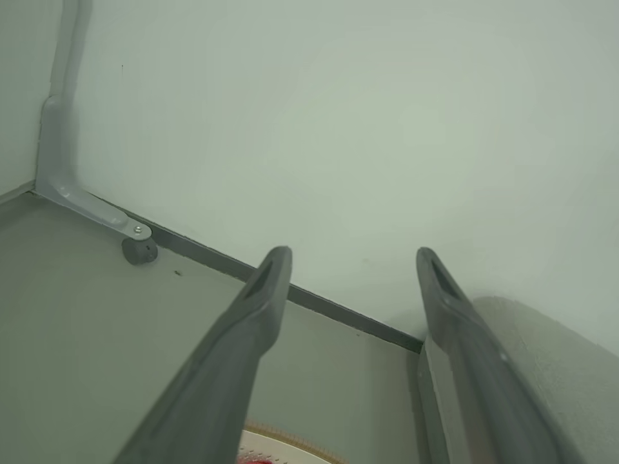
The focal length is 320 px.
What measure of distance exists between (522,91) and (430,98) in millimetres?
157

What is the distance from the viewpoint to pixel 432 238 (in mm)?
664

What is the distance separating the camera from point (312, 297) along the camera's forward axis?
78.6 cm

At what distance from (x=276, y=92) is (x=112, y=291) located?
460mm

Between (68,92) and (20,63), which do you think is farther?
(68,92)

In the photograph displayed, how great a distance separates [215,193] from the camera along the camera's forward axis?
66.0cm

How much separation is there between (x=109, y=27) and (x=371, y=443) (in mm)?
872

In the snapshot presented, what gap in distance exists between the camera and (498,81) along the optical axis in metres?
0.492

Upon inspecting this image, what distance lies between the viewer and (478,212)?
621 millimetres

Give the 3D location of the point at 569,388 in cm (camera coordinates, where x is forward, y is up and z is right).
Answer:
(46.4, -27.0, 44.4)

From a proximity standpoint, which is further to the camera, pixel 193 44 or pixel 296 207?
pixel 296 207

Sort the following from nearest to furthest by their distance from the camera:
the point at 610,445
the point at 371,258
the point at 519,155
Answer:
the point at 610,445 < the point at 519,155 < the point at 371,258

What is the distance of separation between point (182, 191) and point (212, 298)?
0.232 metres

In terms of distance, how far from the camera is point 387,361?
79.8 cm

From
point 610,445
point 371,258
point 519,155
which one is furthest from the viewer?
point 371,258

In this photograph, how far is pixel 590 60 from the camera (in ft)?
1.485

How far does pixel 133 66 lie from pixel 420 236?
610 millimetres

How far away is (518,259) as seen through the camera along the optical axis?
2.196 ft

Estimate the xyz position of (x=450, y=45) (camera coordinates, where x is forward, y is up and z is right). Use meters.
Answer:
(0.477, 0.297, 0.222)

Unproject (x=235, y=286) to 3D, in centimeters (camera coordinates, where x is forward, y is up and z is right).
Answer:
(75.0, -12.7, -17.0)

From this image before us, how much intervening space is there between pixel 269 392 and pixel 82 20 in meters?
0.693

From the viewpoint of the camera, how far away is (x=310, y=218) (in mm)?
670

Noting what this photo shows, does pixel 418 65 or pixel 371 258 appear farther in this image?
pixel 371 258
